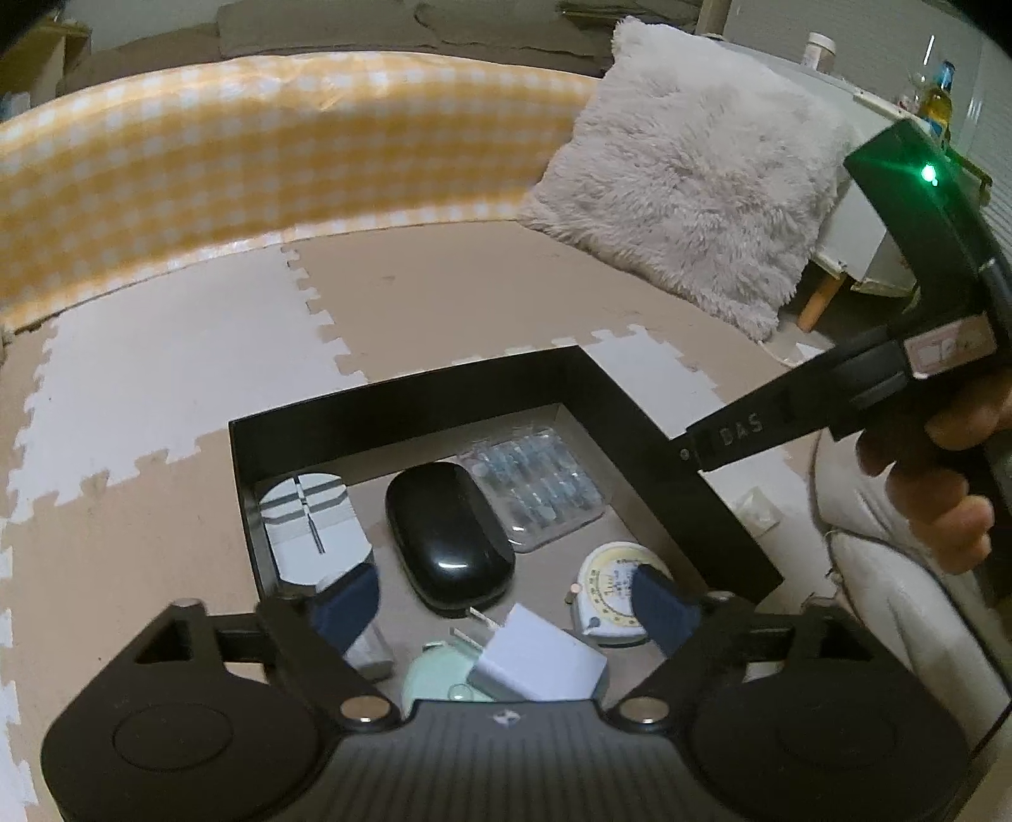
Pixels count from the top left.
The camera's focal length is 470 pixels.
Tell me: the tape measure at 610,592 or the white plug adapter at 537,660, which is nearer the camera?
white plug adapter
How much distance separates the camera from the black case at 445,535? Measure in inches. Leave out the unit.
8.5
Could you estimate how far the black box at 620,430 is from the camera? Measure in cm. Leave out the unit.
26.0
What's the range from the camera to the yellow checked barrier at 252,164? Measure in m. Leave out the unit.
0.359
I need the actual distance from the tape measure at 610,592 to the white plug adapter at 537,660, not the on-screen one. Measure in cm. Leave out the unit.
6.4
